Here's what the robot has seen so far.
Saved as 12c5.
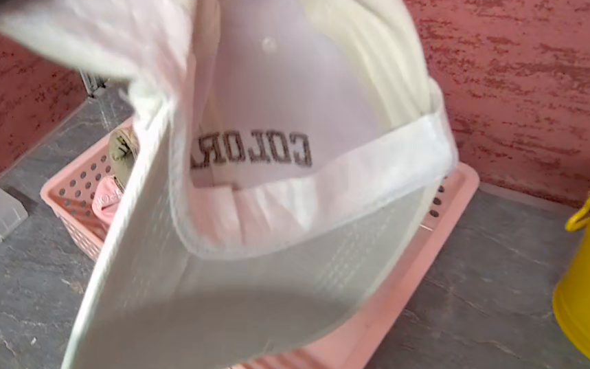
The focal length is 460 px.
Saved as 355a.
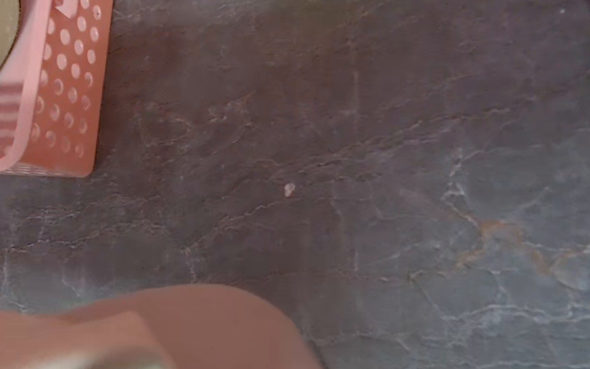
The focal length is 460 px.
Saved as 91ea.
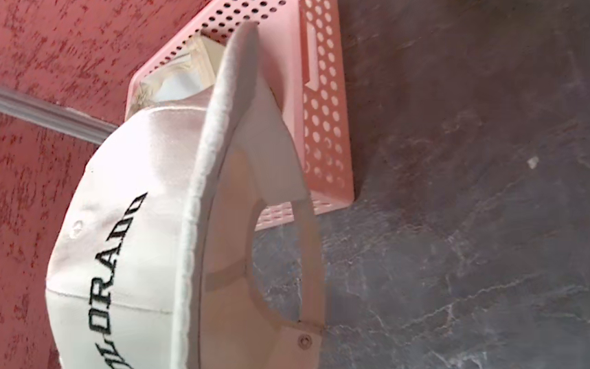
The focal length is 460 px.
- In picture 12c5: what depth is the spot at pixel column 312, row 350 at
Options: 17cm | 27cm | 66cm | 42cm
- 42cm
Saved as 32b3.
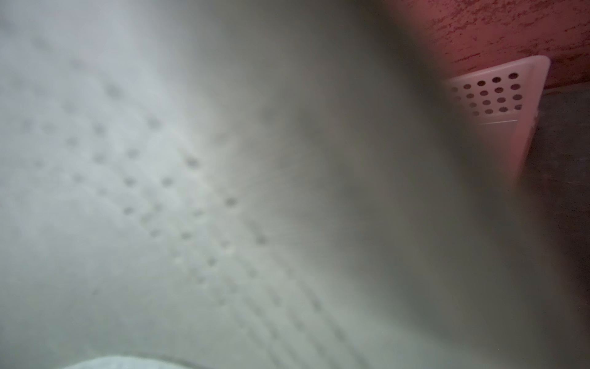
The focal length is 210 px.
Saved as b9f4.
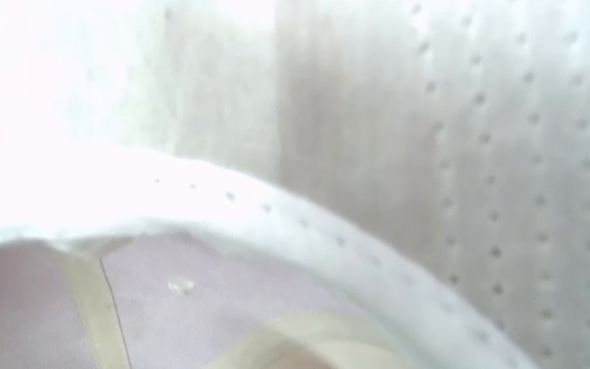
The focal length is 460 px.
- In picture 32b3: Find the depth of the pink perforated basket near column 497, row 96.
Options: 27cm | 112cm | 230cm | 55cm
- 27cm
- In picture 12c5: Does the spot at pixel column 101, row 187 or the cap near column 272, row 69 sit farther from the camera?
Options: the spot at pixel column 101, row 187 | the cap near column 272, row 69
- the spot at pixel column 101, row 187
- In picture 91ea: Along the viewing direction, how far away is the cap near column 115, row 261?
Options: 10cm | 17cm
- 17cm
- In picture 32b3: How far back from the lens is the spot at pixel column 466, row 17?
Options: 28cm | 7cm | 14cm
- 28cm
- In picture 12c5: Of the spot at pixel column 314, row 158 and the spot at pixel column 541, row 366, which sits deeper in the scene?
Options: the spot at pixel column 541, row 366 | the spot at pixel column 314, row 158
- the spot at pixel column 541, row 366
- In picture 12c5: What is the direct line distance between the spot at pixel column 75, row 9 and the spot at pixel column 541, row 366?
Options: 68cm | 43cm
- 43cm
